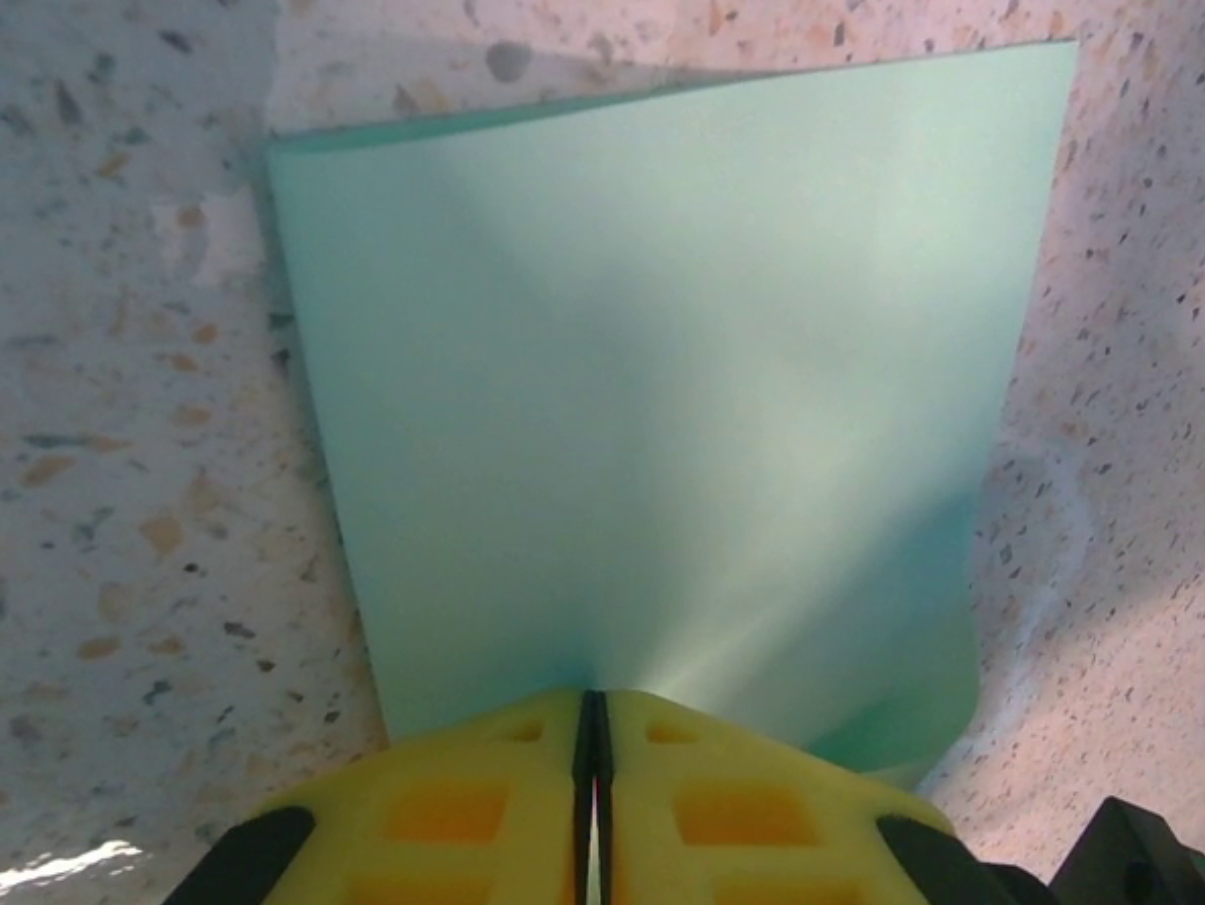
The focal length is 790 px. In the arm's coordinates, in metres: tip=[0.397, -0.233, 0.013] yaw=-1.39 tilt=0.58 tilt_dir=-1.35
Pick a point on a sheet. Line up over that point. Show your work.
Sheet: pixel (666, 396)
Going straight down, the gripper lands at: (587, 716)
Error right in the image ≈ 0.009 m
Error up in the image ≈ 0.040 m
Image right, in the arm's axes = (cos(yaw), sin(yaw)) = (cos(-1.39), sin(-1.39)) = (0.180, -0.984)
Image up, in the arm's axes = (-sin(yaw), cos(yaw)) = (0.984, 0.180)
Move = error right × image right + error up × image up = 0.009 × (0.180, -0.984) + 0.040 × (0.984, 0.180) = (0.041, -0.002) m
Goal = tip + move = (0.397, -0.233) + (0.041, -0.002) = (0.438, -0.235) m
Distance to move = √(0.041² + (-0.002)²) = 0.041 m
Already lined up (within 0.02 m)? 0.041 ≥ 0.02, so no
